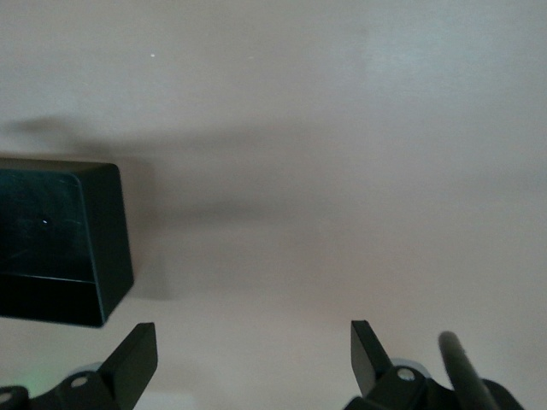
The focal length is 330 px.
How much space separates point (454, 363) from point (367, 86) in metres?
0.378

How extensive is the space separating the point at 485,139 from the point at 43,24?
0.632 meters

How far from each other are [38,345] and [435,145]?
83.6cm

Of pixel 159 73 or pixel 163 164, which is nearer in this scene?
pixel 159 73

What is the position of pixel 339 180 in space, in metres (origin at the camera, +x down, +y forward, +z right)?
(-0.037, 0.476, 0.092)

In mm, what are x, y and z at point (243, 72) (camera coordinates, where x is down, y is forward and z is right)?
(-183, 448, -44)

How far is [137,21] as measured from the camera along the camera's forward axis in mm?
448

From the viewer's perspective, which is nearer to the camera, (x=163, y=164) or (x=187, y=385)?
(x=163, y=164)

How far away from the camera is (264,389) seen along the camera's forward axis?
2.059ft

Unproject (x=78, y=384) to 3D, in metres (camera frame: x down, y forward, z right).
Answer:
(0.055, 0.101, -0.061)

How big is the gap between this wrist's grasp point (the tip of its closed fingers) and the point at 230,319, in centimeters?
45.1

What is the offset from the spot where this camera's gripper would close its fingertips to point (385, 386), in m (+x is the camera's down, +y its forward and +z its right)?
(-0.005, -0.064, 0.044)

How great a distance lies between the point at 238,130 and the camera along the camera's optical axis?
0.475m

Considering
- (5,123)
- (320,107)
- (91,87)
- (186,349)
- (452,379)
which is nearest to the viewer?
(452,379)

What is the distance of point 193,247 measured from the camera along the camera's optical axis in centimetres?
55.0

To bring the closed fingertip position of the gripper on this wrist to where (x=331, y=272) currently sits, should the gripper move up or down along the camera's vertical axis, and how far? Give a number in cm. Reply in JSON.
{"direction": "down", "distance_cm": 4.6}

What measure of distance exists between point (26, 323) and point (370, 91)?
77.7 centimetres

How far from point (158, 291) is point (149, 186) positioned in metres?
0.196

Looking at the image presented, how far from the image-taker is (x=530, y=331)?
50.6cm

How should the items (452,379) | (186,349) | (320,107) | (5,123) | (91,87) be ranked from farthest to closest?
(186,349) > (5,123) > (91,87) > (320,107) > (452,379)

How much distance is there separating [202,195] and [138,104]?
16.3 cm

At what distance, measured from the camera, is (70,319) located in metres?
0.499

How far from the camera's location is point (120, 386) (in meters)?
0.114

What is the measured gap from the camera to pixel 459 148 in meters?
0.437

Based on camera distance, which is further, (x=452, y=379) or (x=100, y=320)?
(x=100, y=320)

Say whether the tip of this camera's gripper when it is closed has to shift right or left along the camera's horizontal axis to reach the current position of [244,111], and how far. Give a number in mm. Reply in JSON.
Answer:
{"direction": "left", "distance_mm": 33}

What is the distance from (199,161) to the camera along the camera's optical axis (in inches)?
19.66
